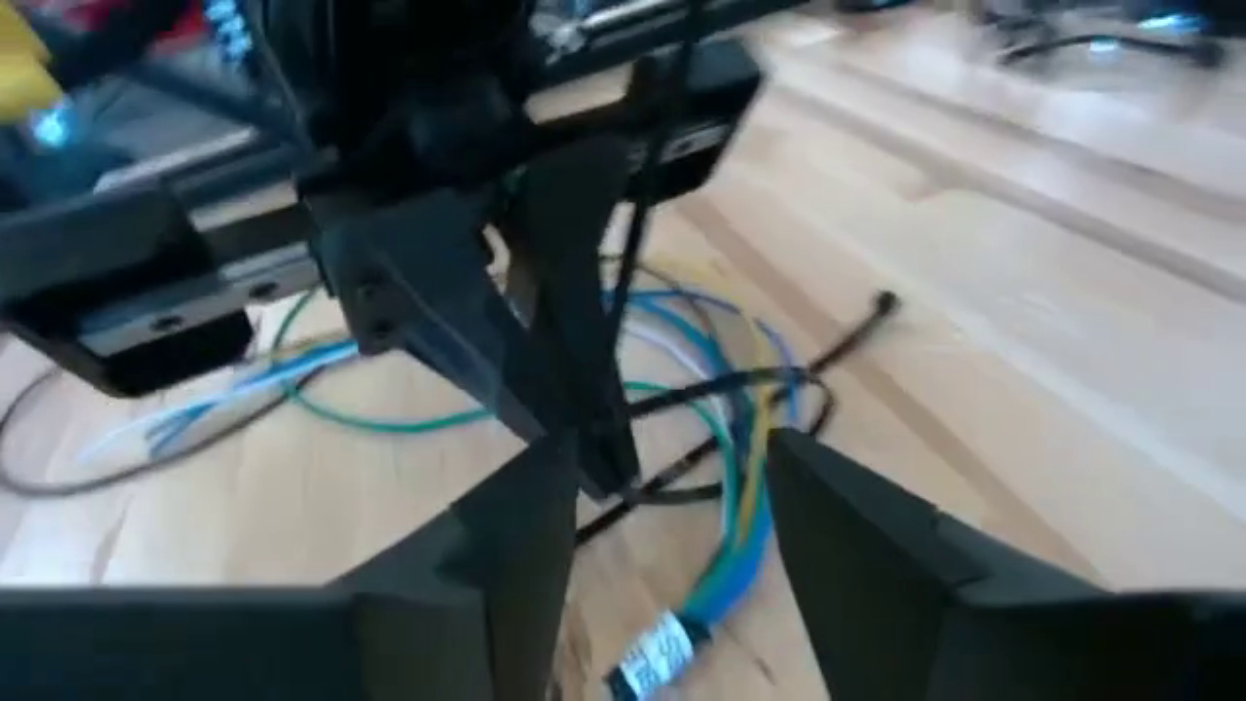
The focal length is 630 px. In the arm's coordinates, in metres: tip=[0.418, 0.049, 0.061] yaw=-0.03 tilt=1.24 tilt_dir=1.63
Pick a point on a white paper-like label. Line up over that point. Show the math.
White paper-like label: pixel (659, 655)
Where the gripper would land: (738, 643)
Gap right in the picture ≈ -0.019 m
Gap up in the picture ≈ -0.004 m
Picture right, in the arm's axes = (cos(yaw), sin(yaw)) = (cos(-0.03), sin(-0.03)) = (1.000, -0.030)
Picture up, in the arm's axes = (-sin(yaw), cos(yaw)) = (0.030, 1.000)
Move = gap right * picture right + gap up * picture up = -0.019 * (1.000, -0.030) + (-0.004) * (0.030, 1.000) = (-0.019, -0.003) m
New position = tip + move = (0.418, 0.049) + (-0.019, -0.003) = (0.399, 0.046) m
Length of the move = sqrt((-0.019)^2 + (-0.003)^2) = 0.019 m
Lined up before the move (within 0.02 m)? 0.019 < 0.02, so yes
